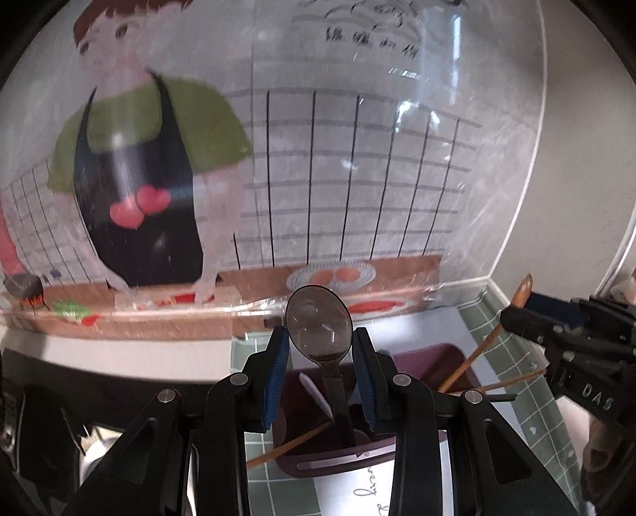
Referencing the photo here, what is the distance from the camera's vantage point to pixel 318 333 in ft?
0.391

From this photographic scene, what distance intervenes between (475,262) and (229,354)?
0.419m

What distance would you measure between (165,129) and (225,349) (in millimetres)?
289

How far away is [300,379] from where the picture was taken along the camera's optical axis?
19.8cm

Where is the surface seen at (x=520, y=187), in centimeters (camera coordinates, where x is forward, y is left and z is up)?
(27.5, -32.3, 12.9)

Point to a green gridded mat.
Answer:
(529, 397)

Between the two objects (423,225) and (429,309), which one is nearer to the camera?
(423,225)

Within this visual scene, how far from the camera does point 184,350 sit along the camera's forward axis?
1.016 feet

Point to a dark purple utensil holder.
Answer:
(437, 357)

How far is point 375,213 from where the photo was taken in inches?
10.52

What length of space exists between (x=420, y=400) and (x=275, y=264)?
243 millimetres

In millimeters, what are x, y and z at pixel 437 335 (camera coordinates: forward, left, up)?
(350, -191, -108)

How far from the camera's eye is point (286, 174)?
0.726ft

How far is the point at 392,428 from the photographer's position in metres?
0.061

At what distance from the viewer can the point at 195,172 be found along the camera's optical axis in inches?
7.83

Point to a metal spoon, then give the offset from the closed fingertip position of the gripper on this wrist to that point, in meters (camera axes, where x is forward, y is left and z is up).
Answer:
(319, 324), offset (-0.010, 0.000, 0.007)

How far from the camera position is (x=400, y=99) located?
18.8 cm

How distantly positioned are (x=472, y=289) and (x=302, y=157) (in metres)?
0.370

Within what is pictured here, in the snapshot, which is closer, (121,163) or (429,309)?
(121,163)

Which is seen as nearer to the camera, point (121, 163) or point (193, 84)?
point (193, 84)

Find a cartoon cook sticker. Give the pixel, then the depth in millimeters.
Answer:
[131,167], 175 millimeters
